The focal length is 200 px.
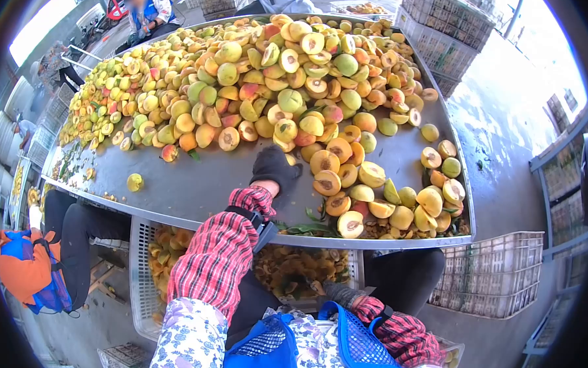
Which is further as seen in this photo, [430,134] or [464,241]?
[430,134]

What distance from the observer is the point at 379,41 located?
0.643 metres

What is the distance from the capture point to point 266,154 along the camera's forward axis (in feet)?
1.472

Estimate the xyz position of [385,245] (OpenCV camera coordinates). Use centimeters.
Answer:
(19.5, 13.1, 38.5)

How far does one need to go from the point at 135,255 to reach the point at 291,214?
2.104ft

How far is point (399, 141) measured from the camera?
544 mm

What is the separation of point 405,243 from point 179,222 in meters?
0.515

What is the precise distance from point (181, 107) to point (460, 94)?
2.028 m

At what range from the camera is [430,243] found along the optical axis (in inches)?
15.09

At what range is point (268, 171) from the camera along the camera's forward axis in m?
0.408

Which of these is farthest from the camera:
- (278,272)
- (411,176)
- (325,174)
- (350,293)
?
(278,272)

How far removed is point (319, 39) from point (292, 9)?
914 millimetres

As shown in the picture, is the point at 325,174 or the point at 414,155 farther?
the point at 414,155

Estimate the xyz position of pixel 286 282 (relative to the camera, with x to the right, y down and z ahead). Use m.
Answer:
(-0.024, 0.316, 0.592)

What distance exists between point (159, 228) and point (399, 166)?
0.947m

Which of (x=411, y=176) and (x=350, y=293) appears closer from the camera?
(x=350, y=293)

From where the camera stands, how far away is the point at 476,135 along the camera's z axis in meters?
1.059

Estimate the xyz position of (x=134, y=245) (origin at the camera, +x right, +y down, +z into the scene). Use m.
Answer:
(-0.611, 0.243, 0.573)

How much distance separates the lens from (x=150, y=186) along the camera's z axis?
0.512 m

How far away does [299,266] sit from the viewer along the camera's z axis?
61.8 cm

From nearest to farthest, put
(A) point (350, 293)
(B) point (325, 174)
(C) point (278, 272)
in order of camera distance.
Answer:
1. (A) point (350, 293)
2. (B) point (325, 174)
3. (C) point (278, 272)

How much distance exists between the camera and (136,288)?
51.5cm

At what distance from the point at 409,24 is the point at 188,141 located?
121.8cm
